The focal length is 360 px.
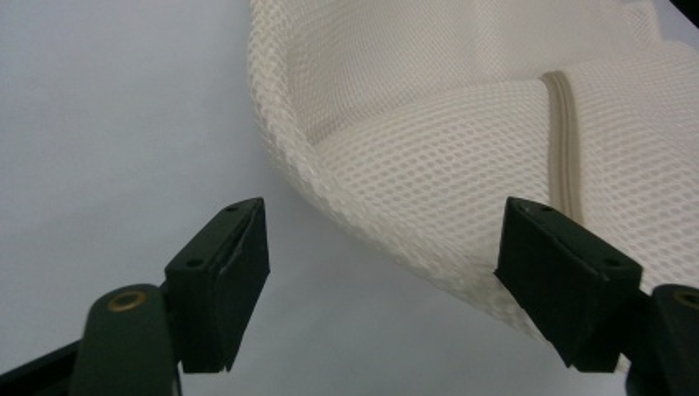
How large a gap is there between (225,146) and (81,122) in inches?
2.71

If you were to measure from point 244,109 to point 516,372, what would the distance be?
0.683ft

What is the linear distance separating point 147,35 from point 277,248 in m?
0.147

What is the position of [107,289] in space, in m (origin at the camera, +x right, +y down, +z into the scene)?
(-0.105, 0.039, 0.154)

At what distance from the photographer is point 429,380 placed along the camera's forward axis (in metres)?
0.176

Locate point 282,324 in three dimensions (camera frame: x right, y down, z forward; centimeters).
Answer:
(-3.2, 5.9, 16.8)

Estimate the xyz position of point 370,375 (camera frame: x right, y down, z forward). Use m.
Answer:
(0.010, 0.084, 0.170)

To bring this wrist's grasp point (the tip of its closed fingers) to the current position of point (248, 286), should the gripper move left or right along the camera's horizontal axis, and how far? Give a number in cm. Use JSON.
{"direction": "left", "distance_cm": 3.4}

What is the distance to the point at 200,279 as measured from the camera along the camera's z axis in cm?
6.6

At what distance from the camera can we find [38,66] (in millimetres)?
181

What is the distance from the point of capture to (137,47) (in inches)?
7.93

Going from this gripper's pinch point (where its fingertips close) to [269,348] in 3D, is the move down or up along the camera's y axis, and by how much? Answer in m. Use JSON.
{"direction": "down", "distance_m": 0.061}

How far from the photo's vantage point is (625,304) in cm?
6.7

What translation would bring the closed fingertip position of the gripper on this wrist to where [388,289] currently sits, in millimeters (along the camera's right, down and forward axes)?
(11, 40, 75)

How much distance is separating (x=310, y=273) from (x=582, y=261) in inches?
5.16

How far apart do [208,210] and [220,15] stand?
13.1 centimetres

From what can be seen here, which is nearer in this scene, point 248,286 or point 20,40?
point 248,286

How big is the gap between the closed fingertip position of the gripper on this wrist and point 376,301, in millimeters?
84

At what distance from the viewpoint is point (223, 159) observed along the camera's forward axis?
0.626 feet

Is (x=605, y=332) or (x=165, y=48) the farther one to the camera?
(x=165, y=48)

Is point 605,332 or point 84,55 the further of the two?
point 84,55

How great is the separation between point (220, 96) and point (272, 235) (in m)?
0.087

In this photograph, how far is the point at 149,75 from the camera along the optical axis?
0.197 meters

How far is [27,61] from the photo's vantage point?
7.10 inches

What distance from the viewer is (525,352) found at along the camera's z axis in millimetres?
196

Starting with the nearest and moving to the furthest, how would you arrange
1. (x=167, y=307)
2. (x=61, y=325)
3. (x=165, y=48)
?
1. (x=167, y=307)
2. (x=61, y=325)
3. (x=165, y=48)

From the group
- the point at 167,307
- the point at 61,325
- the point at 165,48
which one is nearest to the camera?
the point at 167,307
